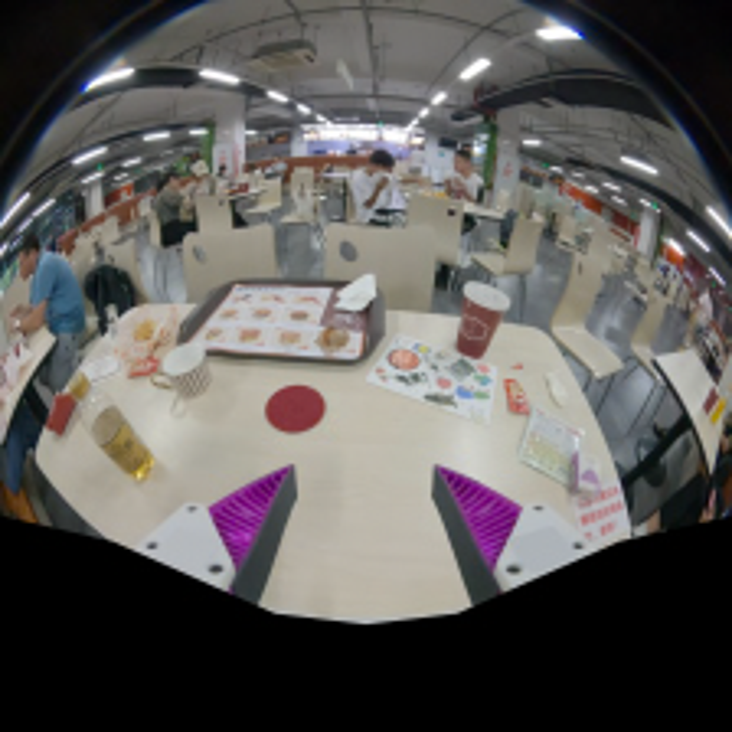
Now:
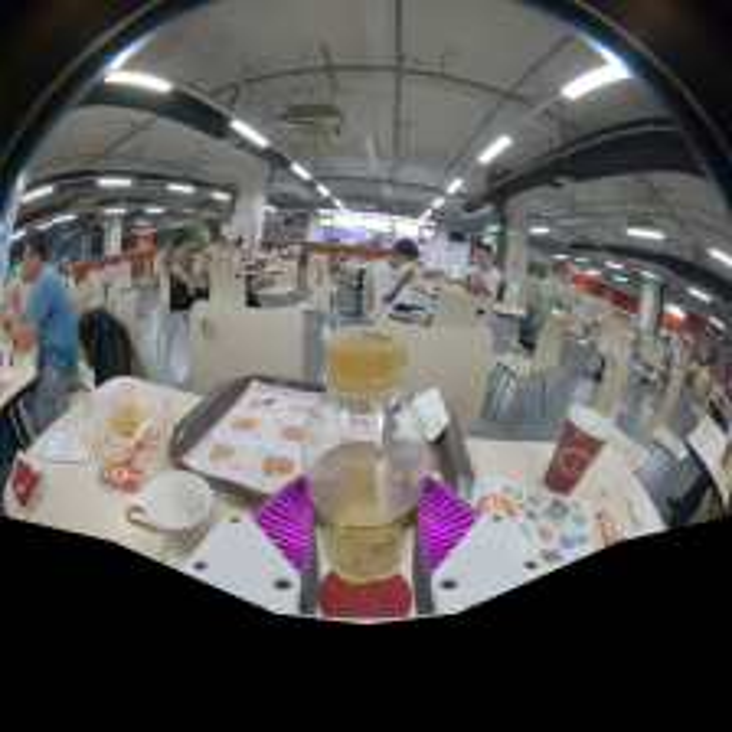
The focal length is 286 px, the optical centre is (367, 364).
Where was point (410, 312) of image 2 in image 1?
[390, 215]
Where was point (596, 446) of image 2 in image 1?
[490, 315]
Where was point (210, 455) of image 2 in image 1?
[205, 337]
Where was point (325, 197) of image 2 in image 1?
[306, 115]
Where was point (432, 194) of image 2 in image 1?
[418, 105]
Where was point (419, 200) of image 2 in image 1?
[406, 111]
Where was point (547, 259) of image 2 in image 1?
[543, 170]
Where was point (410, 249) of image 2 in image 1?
[384, 159]
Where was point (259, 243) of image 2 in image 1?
[243, 166]
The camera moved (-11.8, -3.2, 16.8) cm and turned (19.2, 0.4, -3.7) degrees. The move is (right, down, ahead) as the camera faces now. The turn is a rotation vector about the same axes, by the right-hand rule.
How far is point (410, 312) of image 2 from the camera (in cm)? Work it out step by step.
In image 1: (390, 215)
Lens distortion: too large to triangulate
Estimated depth ≈ 243.2 cm
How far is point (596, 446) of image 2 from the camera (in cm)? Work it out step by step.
In image 1: (490, 315)
Lens distortion: too large to triangulate
Estimated depth ≈ 28.6 cm
